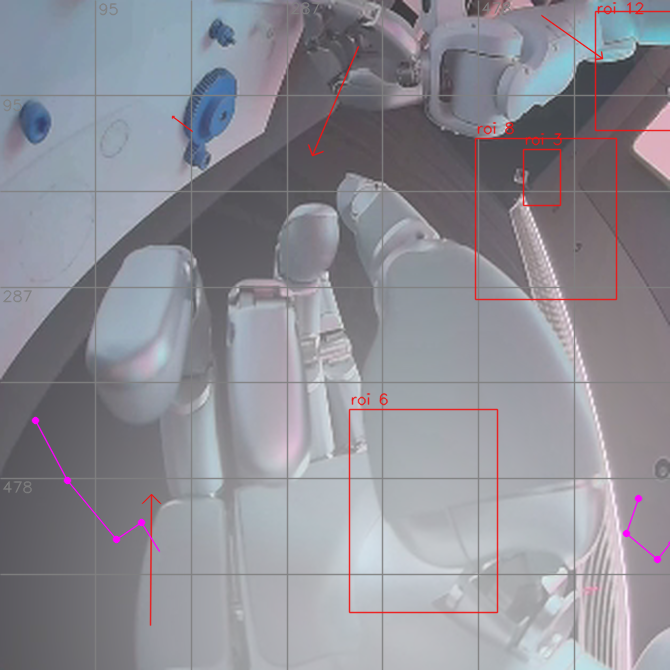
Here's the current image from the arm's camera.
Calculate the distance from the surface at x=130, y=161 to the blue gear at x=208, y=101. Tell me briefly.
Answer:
Around 7.8 cm.
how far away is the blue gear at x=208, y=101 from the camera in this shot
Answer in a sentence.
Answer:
The depth is 20.4 cm.
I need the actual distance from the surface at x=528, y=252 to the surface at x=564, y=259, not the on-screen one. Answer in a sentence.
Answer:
The distance is about 43.9 cm.
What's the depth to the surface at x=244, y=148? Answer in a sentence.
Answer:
The depth is 37.9 cm.
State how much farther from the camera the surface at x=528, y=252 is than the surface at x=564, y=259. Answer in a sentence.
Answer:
Depth difference is 41.3 cm.
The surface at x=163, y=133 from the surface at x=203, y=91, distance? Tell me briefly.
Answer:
About 4.4 cm, straight-line.
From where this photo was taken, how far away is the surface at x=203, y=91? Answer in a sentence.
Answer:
Its depth is about 19.4 cm.
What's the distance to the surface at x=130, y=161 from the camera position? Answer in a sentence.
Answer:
The camera is 17.6 cm from the surface at x=130, y=161.
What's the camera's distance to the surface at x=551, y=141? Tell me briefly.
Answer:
Close to 214.8 cm.
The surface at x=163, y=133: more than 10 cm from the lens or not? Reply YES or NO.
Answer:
YES
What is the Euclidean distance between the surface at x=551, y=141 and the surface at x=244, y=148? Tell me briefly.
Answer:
Straight line: 328.2 cm.
